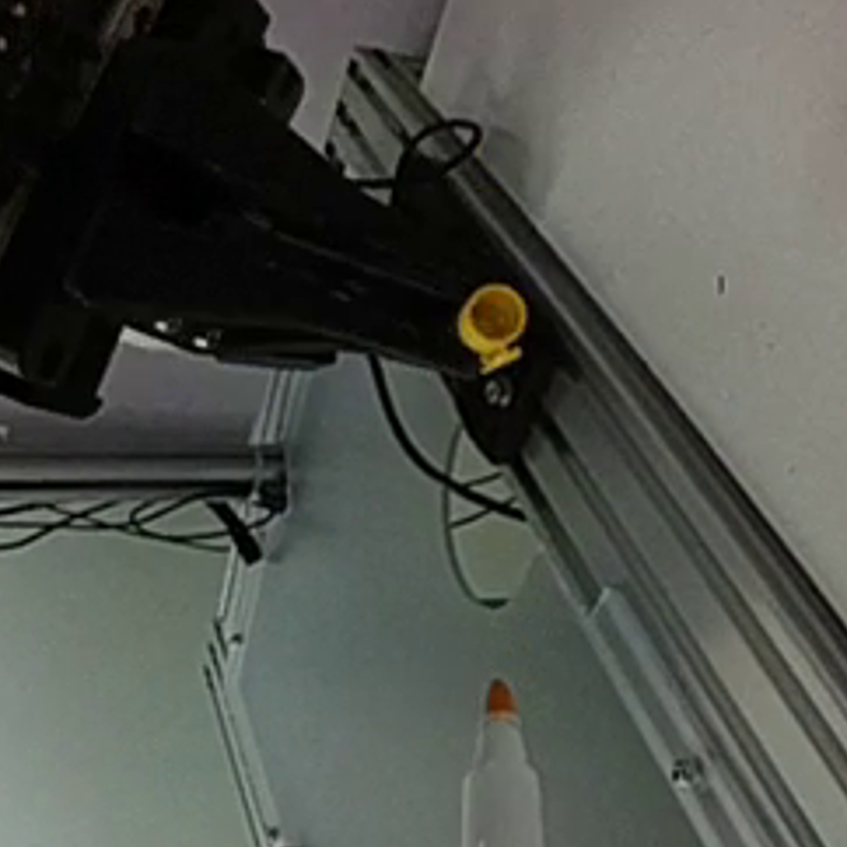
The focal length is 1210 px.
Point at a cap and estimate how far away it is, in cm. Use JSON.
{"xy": [491, 320], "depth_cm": 23.2}
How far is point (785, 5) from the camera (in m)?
0.391
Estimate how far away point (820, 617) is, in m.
0.391
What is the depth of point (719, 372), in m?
0.437
